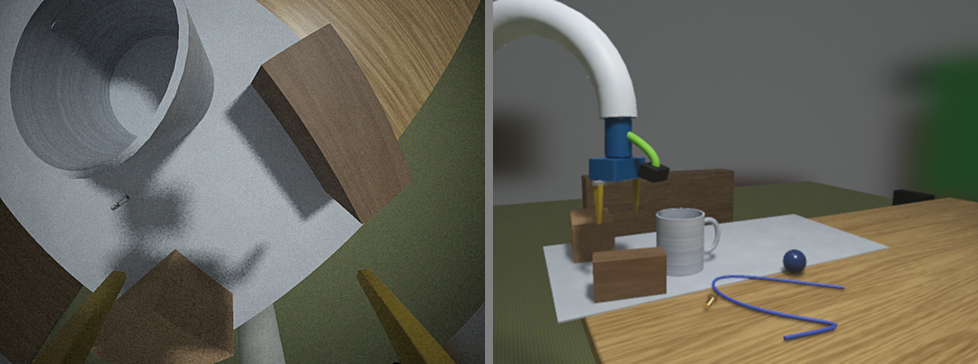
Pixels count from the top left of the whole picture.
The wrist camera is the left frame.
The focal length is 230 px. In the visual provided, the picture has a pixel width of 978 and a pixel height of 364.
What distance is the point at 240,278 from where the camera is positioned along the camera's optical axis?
20.2cm

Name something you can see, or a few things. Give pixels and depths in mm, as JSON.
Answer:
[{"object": "bolt", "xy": [121, 201], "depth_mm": 170}, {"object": "block", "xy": [335, 122], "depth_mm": 104}, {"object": "box", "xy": [170, 318], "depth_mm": 124}]

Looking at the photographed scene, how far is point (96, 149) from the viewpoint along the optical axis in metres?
0.098

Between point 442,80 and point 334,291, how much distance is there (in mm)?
1435

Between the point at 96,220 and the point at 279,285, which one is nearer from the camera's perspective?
the point at 96,220

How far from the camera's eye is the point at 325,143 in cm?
10.7

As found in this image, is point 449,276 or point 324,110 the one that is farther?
point 449,276

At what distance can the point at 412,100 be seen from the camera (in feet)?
0.533

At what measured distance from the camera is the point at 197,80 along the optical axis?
8.6 cm

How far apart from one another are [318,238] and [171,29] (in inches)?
8.06

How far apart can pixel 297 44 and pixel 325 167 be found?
0.223 feet

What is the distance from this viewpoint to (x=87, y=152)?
9.1cm

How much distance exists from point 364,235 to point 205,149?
1.188 m

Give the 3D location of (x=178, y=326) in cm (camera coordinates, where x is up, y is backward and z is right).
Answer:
(-9.5, -12.4, -4.2)

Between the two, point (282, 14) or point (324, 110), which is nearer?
point (324, 110)

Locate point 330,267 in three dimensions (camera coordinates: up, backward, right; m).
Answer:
(-0.477, -1.129, 0.490)

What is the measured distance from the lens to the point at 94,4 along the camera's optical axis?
69 mm

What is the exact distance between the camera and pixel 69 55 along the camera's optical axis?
86 millimetres
